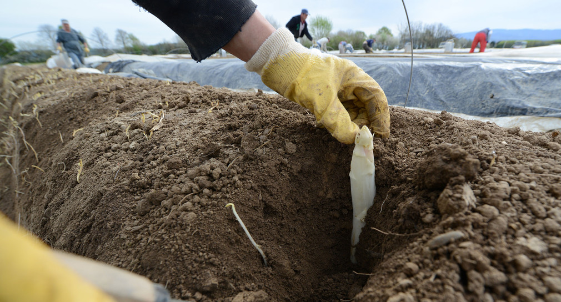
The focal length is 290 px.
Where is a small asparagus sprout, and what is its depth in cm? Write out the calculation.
Position in the image: (247, 232)
Edge pixels: (229, 203), (266, 265)
Apparent span = √((266 - 229)² + (265 - 203)²) = 72 px
Real span ≈ 8.9 cm
Distance = focal length × real span / apparent span = 290 × 8.9 / 72 = 35.8 cm
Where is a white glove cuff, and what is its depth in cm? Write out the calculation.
Position in the image: (274, 50)
Edge pixels: (245, 67), (293, 38)
Apparent span = √((293 - 245)² + (67 - 38)²) = 56 px
Real span ≈ 8.4 cm
Distance = focal length × real span / apparent span = 290 × 8.4 / 56 = 43.5 cm
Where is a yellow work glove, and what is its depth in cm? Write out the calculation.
Position in the image: (322, 86)
Edge pixels: (260, 47), (389, 126)
Apparent span = √((389 - 260)² + (126 - 47)²) = 151 px
Real span ≈ 22.4 cm
Distance = focal length × real span / apparent span = 290 × 22.4 / 151 = 43.0 cm
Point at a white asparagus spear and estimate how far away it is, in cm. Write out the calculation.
Position in the image: (361, 184)
Edge pixels: (355, 262), (366, 126)
Apparent span = √((366 - 355)² + (262 - 126)²) = 136 px
Real span ≈ 17.3 cm
Distance = focal length × real span / apparent span = 290 × 17.3 / 136 = 36.9 cm
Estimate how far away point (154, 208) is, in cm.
38.5
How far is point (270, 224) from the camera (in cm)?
39.9
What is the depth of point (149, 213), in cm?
38.2
